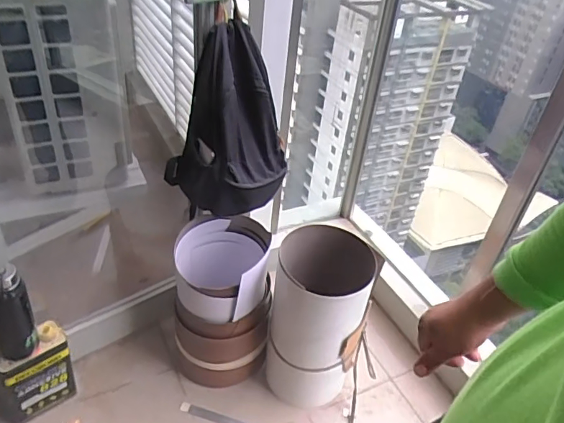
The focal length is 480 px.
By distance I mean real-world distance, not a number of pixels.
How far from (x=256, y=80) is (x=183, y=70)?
920 millimetres

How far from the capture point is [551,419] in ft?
0.760

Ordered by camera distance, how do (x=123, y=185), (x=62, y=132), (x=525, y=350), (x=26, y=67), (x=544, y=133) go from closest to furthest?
(x=525, y=350)
(x=544, y=133)
(x=26, y=67)
(x=62, y=132)
(x=123, y=185)

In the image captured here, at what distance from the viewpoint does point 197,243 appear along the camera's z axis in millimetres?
1319

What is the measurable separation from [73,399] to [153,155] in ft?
2.637

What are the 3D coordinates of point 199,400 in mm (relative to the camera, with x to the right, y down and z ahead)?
(-237, 541, 1361)

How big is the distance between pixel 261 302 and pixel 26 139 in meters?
0.805

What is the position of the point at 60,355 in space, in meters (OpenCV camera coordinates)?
(-0.567, 0.369, 1.207)

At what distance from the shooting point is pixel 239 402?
136.7cm

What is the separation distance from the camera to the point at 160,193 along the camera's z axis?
1610 millimetres

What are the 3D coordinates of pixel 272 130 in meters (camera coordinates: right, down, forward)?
(-0.025, -0.206, 1.213)

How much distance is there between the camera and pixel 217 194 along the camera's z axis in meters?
1.178

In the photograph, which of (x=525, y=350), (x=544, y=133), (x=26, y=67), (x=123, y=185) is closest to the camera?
(x=525, y=350)

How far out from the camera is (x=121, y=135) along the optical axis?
4.906 feet

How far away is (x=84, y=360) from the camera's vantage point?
141.6 centimetres

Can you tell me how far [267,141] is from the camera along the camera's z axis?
1.199 meters

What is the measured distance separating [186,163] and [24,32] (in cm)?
50.2

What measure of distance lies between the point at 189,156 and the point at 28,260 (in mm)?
723

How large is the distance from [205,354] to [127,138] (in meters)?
0.736

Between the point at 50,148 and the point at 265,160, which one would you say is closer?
the point at 265,160

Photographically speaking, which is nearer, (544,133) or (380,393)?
(544,133)

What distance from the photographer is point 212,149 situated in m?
1.154

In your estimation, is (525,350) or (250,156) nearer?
(525,350)
